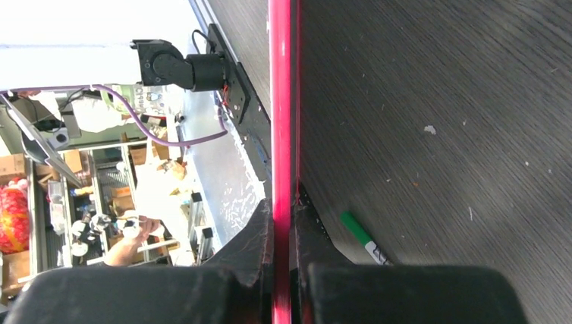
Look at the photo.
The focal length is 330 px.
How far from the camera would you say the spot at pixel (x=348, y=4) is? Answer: Around 294 mm
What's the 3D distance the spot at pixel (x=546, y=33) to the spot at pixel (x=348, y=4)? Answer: Around 166 mm
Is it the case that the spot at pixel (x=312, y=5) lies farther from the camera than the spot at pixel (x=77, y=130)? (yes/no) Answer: No
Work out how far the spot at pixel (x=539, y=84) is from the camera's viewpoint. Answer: Around 174 mm
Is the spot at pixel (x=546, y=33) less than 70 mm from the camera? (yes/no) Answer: No
